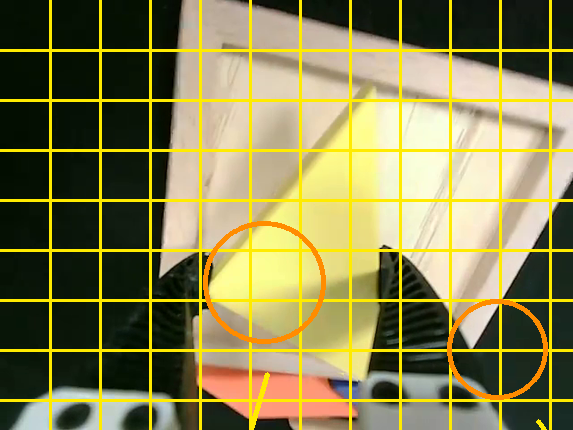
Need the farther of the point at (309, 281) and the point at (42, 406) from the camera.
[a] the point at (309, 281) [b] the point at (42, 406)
a
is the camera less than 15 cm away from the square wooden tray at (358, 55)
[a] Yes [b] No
a
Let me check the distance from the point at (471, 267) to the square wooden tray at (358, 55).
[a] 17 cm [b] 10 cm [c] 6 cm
b
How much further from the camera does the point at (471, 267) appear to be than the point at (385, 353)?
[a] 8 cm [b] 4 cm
a
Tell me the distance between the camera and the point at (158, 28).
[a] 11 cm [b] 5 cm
a
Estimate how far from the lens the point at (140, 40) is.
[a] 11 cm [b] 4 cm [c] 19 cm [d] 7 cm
a
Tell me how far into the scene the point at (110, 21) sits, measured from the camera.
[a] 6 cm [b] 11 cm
b
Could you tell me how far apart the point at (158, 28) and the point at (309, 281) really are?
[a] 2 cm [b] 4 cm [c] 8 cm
c
